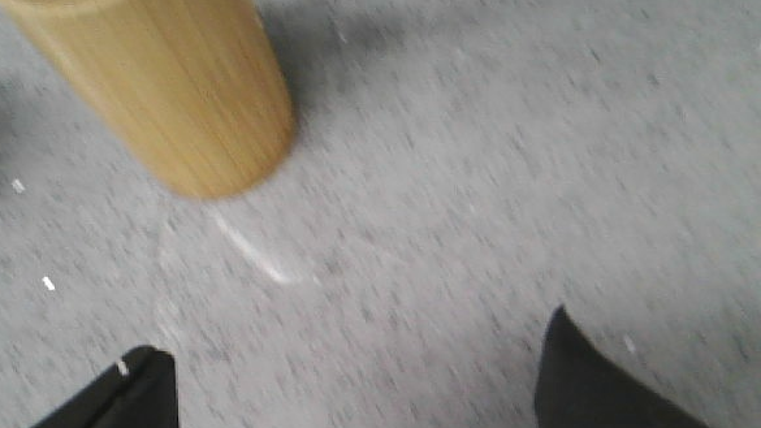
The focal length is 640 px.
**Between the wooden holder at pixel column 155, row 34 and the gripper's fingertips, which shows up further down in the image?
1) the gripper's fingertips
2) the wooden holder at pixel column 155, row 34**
1

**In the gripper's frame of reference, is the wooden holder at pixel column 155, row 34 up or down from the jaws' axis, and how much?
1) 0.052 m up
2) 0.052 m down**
1

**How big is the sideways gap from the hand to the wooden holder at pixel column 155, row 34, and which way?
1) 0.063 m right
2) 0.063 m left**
2

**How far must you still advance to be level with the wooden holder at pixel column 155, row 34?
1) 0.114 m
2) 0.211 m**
1

